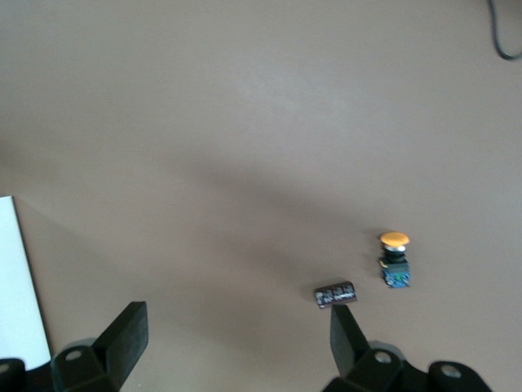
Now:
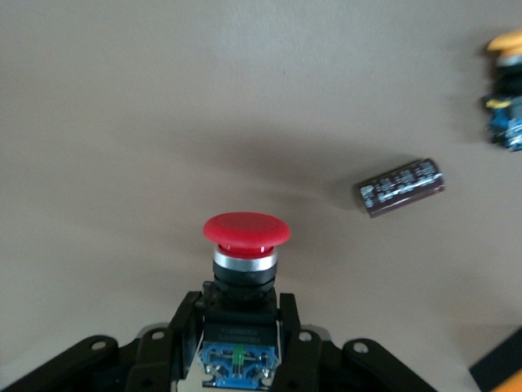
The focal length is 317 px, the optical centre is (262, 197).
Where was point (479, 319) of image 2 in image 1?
hidden
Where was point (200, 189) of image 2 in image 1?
[230, 277]
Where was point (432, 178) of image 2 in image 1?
[351, 294]
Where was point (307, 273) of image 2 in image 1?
[282, 333]
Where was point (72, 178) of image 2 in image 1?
[158, 259]
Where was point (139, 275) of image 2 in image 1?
[181, 321]
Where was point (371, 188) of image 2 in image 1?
[321, 294]
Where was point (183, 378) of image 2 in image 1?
on the gripper
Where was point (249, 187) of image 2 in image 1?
[258, 281]
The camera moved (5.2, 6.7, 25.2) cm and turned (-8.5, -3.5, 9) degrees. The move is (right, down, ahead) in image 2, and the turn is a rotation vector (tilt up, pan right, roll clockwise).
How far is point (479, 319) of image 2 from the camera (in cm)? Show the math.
Same point in image 1: hidden, so can't triangulate
Depth ≈ 31.2 cm
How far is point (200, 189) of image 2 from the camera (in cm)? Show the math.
Same point in image 1: (230, 277)
Lens distortion: small
Without the rotation = (230, 277) rotated by (8.5, 3.5, -9) degrees = (259, 231)
Shift in x = 259 - 200 = 59 px
Pixels from centre = 259 - 262 = -3 px
Depth = (focal length · move right - pixels from centre · move ahead) / shift = (317 · 5.2 - (-3) · 25.2) / 59 = (1648.4 - (-75.6)) / 59 = 1724 / 59 = 29.2 cm
